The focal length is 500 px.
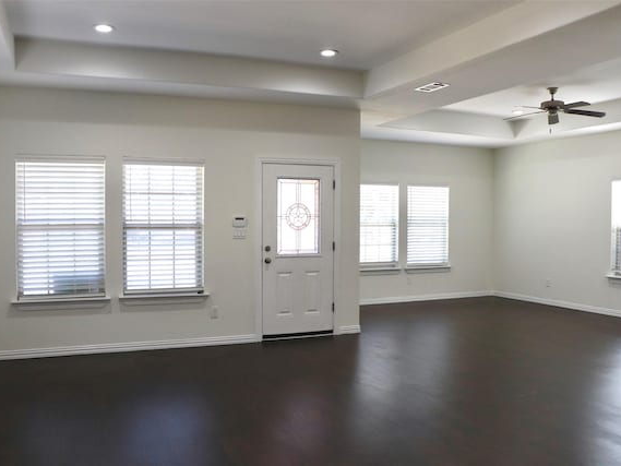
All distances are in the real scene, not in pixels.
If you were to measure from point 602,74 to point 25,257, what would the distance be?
626cm

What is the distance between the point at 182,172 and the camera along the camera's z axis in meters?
5.39

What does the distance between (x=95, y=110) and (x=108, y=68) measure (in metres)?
0.67

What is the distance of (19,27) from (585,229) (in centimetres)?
763

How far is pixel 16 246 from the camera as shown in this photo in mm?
4879

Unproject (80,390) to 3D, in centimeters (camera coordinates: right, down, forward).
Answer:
(-185, 127, 403)

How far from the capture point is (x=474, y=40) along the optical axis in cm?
404

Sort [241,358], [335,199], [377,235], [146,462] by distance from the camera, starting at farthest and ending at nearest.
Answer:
[377,235]
[335,199]
[241,358]
[146,462]

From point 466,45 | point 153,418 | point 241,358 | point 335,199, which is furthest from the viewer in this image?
point 335,199

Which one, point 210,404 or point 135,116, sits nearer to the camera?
point 210,404

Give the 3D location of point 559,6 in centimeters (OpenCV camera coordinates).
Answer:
(161, -147, 330)

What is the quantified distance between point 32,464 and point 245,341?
2.94 meters

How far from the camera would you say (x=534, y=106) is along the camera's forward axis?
6.91m

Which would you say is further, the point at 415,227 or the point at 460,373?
the point at 415,227

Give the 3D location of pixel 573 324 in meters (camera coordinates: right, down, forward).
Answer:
(3.46, 1.21, 6.69)

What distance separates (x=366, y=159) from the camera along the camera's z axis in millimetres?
8133

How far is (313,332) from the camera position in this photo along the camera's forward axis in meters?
5.94

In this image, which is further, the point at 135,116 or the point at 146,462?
the point at 135,116

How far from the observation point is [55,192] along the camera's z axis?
499 centimetres

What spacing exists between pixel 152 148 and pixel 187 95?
67 cm

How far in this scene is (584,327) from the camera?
649 cm

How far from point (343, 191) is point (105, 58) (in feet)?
9.52

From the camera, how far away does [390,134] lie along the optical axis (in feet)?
25.2
